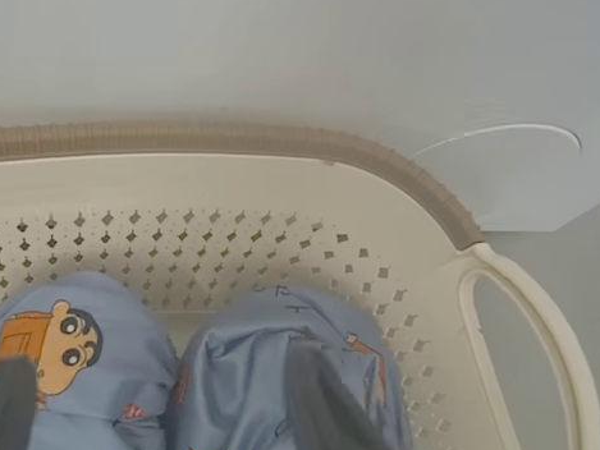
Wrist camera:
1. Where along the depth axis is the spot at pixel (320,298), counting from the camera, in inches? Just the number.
11.8
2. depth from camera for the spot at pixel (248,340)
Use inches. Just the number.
10.8
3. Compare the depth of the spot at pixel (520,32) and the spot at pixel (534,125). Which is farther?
spot at pixel (534,125)
